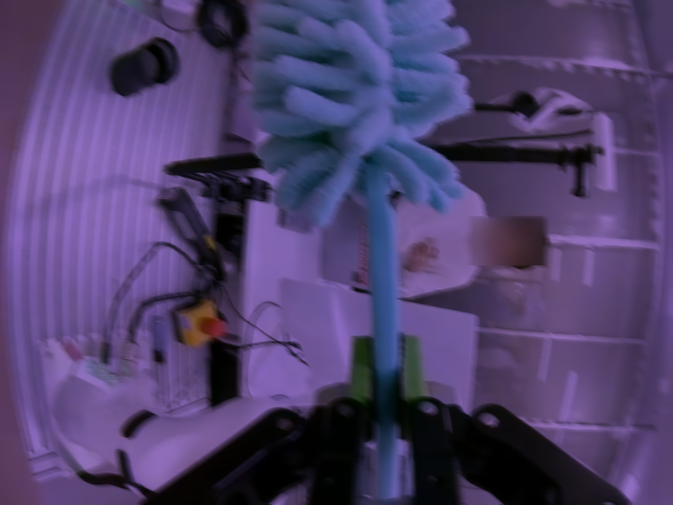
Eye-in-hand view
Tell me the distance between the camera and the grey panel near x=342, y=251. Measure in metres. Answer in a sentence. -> From the lens, the grey panel near x=342, y=251 is about 1.06 meters away.
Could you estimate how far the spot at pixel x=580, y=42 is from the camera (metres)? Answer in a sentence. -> The distance between the lens and the spot at pixel x=580, y=42 is 2.05 meters.
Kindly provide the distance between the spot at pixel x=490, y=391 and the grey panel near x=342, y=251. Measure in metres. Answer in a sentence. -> In the real scene, the spot at pixel x=490, y=391 and the grey panel near x=342, y=251 are separated by 1.95 meters, point to point.
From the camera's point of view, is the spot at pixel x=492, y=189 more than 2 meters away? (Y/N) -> Y.
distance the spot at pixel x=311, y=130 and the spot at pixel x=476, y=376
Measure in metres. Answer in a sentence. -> The distance of the spot at pixel x=311, y=130 from the spot at pixel x=476, y=376 is about 2.66 meters.
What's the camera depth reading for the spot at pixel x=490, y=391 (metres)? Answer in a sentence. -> The z-distance from the camera to the spot at pixel x=490, y=391 is 2.40 meters.
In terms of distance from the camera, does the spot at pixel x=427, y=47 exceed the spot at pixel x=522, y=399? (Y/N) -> N.
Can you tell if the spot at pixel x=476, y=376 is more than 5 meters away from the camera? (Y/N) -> N.
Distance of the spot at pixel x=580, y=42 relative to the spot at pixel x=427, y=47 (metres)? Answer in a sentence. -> The real-world distance between the spot at pixel x=427, y=47 and the spot at pixel x=580, y=42 is approximately 2.99 meters.
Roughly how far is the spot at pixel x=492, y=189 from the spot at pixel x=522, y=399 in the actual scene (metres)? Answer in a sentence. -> The straight-line distance between the spot at pixel x=492, y=189 and the spot at pixel x=522, y=399 is 1.45 meters.
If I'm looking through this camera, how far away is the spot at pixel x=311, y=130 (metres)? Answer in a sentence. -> The estimated depth of the spot at pixel x=311, y=130 from the camera is 0.13 meters.
